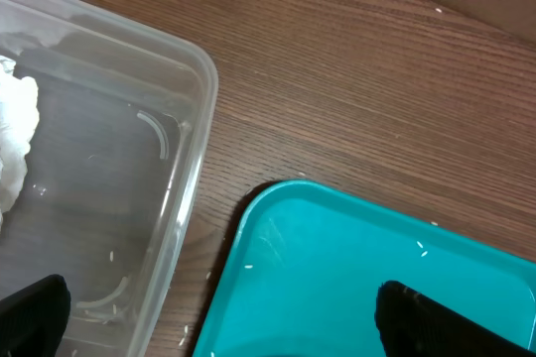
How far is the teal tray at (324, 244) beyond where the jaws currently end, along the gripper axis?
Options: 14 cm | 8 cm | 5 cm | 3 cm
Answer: 14 cm
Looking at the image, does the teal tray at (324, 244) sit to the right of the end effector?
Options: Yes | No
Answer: Yes
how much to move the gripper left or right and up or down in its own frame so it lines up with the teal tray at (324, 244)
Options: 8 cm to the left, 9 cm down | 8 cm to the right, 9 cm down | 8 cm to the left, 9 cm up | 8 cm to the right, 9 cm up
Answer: 8 cm to the right, 9 cm down
